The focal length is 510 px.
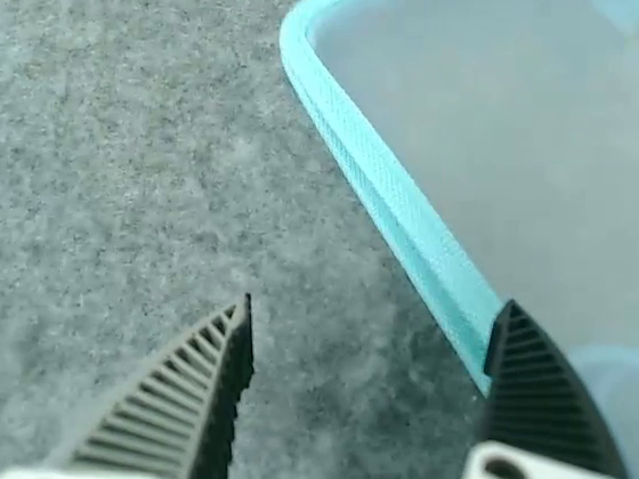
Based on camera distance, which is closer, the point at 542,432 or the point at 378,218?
the point at 542,432

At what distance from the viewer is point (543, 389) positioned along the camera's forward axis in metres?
0.091

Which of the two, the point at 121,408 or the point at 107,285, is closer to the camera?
the point at 121,408

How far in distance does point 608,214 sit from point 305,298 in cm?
9.5

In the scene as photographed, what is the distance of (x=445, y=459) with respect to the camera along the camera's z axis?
14.3 centimetres

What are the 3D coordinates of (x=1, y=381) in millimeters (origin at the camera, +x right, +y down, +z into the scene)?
(-94, 42, 152)

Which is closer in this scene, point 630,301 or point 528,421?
point 528,421

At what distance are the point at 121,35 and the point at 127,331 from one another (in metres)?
0.114

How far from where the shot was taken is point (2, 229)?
0.554 ft

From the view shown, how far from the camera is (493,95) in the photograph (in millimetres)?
176

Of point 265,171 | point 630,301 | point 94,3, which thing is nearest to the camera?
point 630,301

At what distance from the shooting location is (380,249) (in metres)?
0.164

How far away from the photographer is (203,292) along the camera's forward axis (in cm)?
16.0

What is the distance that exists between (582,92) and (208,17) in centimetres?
13.9

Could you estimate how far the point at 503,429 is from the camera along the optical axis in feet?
0.271

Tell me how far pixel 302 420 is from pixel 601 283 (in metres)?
0.093

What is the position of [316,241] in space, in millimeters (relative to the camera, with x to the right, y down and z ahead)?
(-1, 1, 166)

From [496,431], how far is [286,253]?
94mm

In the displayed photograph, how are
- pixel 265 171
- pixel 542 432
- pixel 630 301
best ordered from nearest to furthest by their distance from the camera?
pixel 542 432 → pixel 630 301 → pixel 265 171

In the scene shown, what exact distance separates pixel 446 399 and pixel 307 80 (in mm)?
106

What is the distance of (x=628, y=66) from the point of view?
0.602 feet

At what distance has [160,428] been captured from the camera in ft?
0.289

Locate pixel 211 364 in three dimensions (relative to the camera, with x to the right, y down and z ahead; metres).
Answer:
(-0.021, 0.025, 0.102)
